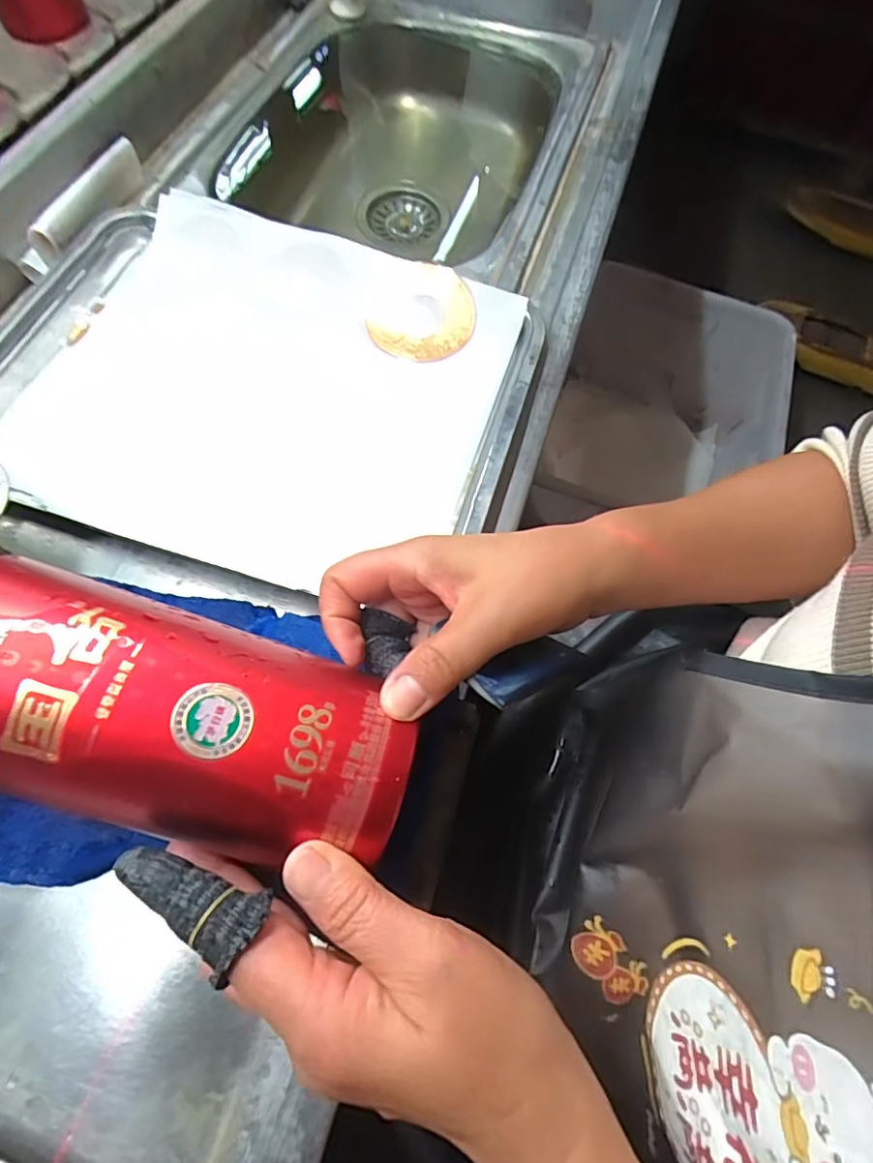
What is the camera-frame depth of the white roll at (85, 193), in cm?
45.6
